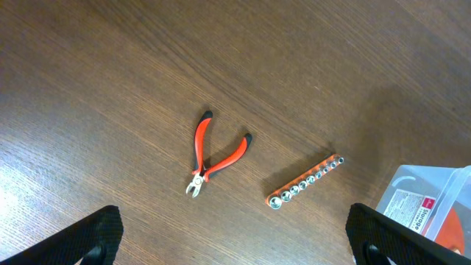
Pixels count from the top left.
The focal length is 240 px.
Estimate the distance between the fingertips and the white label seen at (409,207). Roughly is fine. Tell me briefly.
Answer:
The white label seen at (409,207) is 30 cm away.
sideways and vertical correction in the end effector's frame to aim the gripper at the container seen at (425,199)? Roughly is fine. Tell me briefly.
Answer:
Move the gripper 23 cm right and 12 cm down.
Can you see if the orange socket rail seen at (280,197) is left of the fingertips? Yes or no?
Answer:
No.
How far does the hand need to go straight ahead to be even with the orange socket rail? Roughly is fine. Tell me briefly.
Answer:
Still 18 cm.
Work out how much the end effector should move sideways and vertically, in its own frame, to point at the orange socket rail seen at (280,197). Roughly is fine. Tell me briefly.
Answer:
You'd move 6 cm right and 15 cm down.
